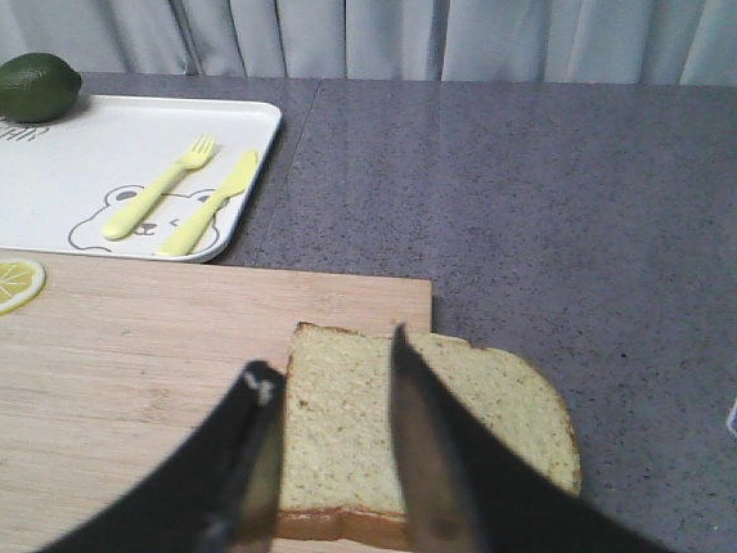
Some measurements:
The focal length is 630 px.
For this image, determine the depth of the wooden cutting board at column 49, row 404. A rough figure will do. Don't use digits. thirteen inches
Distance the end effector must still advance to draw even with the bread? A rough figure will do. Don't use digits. five inches
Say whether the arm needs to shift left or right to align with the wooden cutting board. left
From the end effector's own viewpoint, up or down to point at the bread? down
